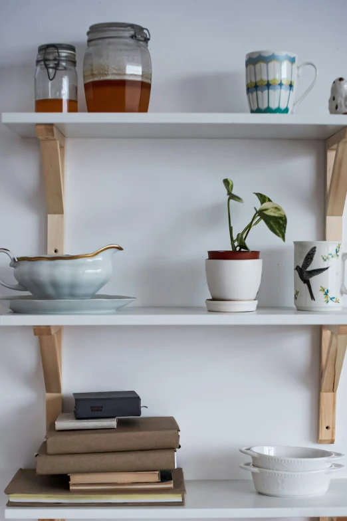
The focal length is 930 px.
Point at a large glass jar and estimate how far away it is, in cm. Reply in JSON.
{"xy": [117, 68], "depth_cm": 147.2}
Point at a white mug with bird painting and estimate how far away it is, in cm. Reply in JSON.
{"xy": [318, 275], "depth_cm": 149.3}
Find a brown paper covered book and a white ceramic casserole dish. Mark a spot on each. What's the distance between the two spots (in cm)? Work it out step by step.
Brown paper covered book: pixel (62, 496), depth ≈ 145.8 cm
White ceramic casserole dish: pixel (291, 457), depth ≈ 154.6 cm
Gap in the image plane ≈ 37.1 cm
Depth gap = 154.6 − 145.8 = 8.8 cm
Total distance = √(gap in the image plane² + depth gap²) = √(37.1² + 8.8²) = 38.1 cm
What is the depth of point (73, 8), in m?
1.623
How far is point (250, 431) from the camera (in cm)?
162.6
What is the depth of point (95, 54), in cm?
148.4
